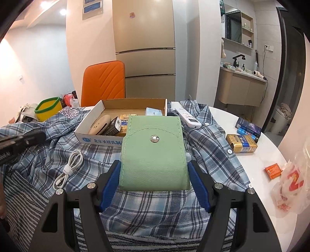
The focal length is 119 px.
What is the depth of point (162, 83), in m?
1.031
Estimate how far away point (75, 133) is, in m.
0.270
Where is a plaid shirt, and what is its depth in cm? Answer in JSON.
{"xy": [208, 147], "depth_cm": 23.1}
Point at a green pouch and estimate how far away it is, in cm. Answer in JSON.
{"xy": [153, 155], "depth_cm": 12.3}
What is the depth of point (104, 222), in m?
0.129
